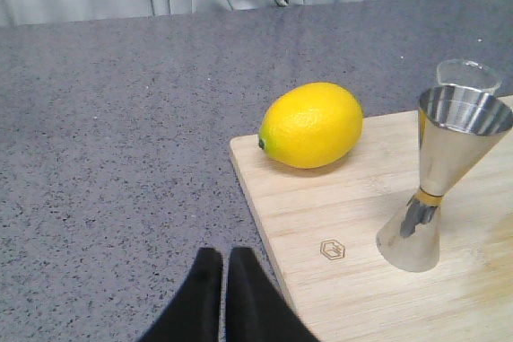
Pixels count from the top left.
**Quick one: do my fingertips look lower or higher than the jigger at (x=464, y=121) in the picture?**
Lower.

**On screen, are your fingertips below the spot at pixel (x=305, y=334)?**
No.

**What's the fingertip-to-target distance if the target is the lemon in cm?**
About 23.1 cm.

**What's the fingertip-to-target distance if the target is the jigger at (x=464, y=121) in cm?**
About 19.5 cm.

